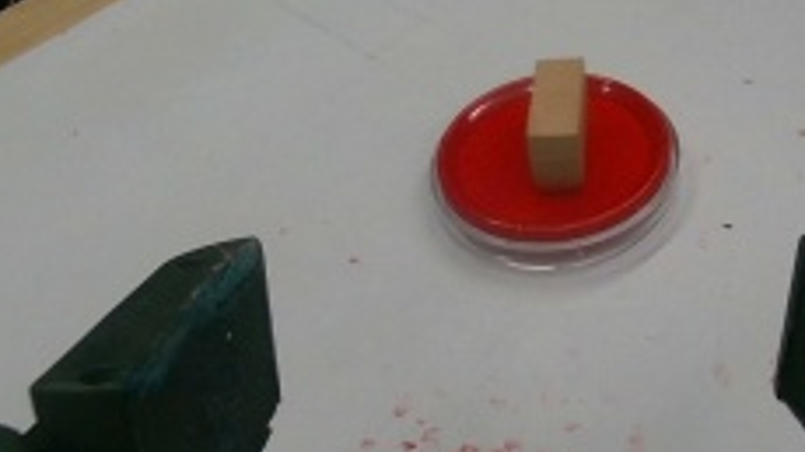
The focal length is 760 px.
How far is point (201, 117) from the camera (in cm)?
31.1
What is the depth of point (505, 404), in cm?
21.2
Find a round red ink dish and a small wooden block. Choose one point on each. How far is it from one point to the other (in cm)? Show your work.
Round red ink dish: pixel (537, 229), depth ≈ 22.7 cm
Small wooden block: pixel (558, 85), depth ≈ 22.7 cm
Offset in the image plane ≈ 4.3 cm
Depth offset = 22.7 − 22.7 = 0.0 cm
Straight-line distance = √(offset in the image plane² + depth offset²) = √(4.3² + 0.0²) = 4.3 cm
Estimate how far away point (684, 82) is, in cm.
27.7
